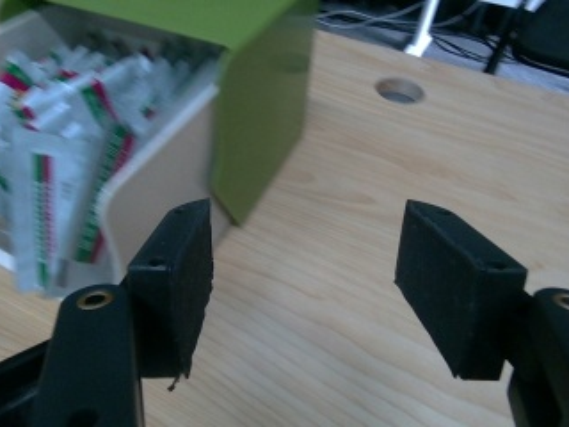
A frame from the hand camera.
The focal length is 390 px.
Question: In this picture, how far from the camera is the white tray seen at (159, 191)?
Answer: Roughly 15.8 cm

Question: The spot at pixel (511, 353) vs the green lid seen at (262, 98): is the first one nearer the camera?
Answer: Yep

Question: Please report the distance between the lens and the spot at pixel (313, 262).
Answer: Roughly 25.5 cm

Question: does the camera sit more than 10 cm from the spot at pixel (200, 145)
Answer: Yep

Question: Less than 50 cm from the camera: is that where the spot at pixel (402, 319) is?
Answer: Yep

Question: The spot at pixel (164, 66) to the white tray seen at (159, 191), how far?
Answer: Roughly 8.8 cm

